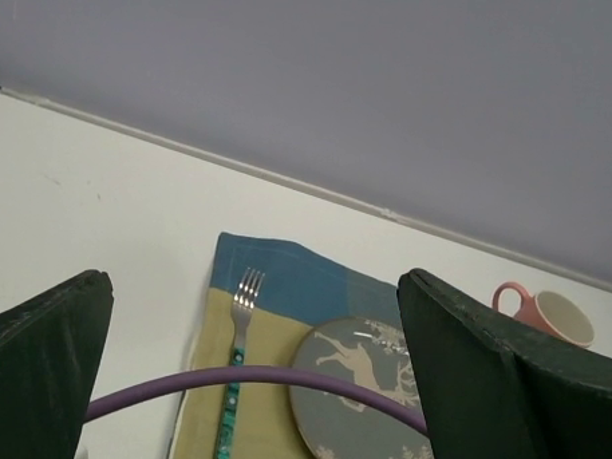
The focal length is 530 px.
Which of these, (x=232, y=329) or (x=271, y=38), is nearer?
(x=232, y=329)

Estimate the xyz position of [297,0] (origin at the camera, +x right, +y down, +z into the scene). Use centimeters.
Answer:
(-1.0, -27.4, 62.2)

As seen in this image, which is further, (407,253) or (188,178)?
(407,253)

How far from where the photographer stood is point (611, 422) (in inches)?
2.33

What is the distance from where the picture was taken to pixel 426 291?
130 millimetres

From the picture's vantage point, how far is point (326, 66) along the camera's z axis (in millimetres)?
680

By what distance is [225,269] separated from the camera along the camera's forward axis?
23.50 inches

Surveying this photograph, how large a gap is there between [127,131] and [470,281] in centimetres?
53.9

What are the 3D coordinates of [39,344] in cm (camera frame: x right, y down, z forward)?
(-5.4, 2.4, 10.4)

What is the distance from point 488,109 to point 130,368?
0.56m

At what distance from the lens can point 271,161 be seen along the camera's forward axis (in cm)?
78.0

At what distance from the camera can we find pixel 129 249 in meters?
0.56

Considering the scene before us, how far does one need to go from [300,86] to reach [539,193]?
0.41m

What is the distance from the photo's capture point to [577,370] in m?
0.08

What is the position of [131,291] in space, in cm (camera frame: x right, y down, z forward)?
(-17.8, 6.3, 52.7)

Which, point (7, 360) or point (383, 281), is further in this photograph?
point (383, 281)

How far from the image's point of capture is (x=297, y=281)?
632mm

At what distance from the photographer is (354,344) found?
59.3 centimetres

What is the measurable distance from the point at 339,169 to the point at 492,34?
27.2cm

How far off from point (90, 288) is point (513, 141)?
2.409 feet

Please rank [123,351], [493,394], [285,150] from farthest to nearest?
1. [285,150]
2. [123,351]
3. [493,394]

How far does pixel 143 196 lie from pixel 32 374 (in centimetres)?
55.7

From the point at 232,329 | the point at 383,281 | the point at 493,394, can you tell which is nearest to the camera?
the point at 493,394
